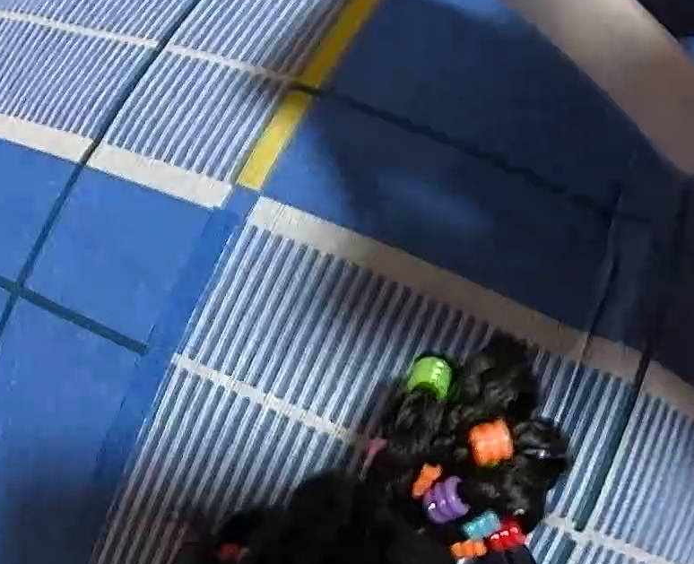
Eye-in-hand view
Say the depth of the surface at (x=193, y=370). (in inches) 5.2 inches.
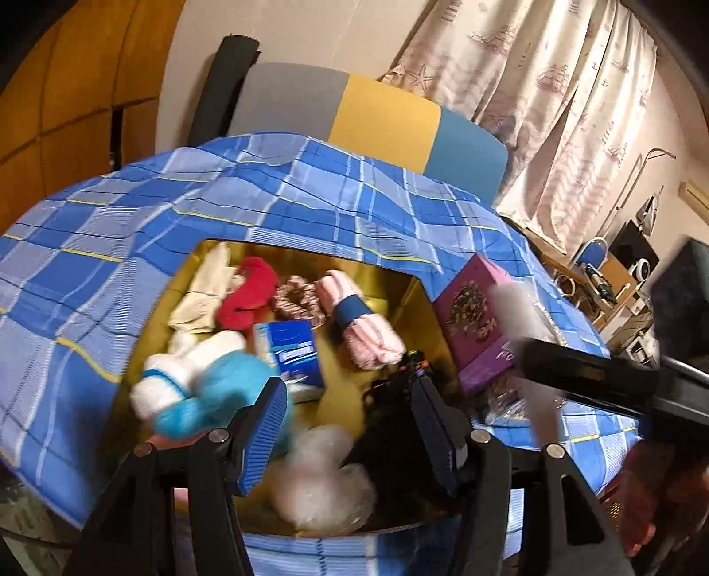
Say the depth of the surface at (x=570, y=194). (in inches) 42.0 inches.
